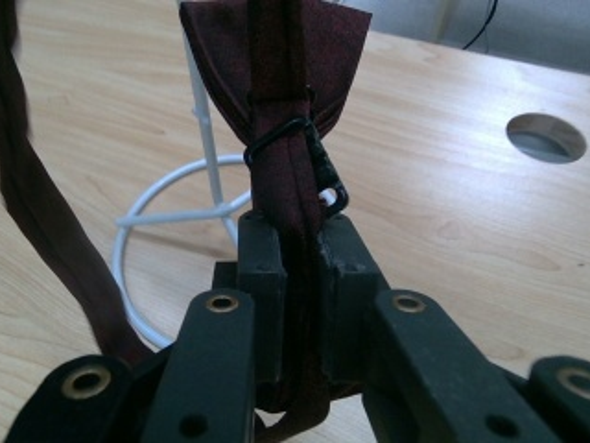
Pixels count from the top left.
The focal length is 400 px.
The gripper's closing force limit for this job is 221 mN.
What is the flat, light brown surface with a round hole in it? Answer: It appears to be a table or desk top with a wood-grain finish.
Work out which of the surface at (417, 192) and the surface at (496, 26) is closer to the camera. Reply in plain English. Answer: Measured from the camera, the closer of the surface at (417, 192) and the surface at (496, 26) is the surface at (417, 192).
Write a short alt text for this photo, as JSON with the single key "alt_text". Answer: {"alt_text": "A dark robot gripper holding a dark maroon fabric strap above a wood-grain table, with a white wire stand behind it."}
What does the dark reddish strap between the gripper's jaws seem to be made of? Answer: It seems to be made of woven fabric.
Report the depth value at the small black clip at (318, 159). Roughly is fine. Reply in plain English. Answer: The small black clip at (318, 159) has a depth from the camera of 9 centimetres.
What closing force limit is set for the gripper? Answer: The closing force limit is set to 221 mN.
Guess how far the surface at (11, 305) is from the lens. Roughly is fine. Reply in plain English. Answer: The estimated depth of the surface at (11, 305) from the camera is 21 centimetres.
In terms of distance to the camera, which is greater: the surface at (83, 95) or the spot at (275, 56)? Reply in plain English. Answer: Ranking the surface at (83, 95) and the spot at (275, 56) by depth, the farther comes out as the surface at (83, 95).
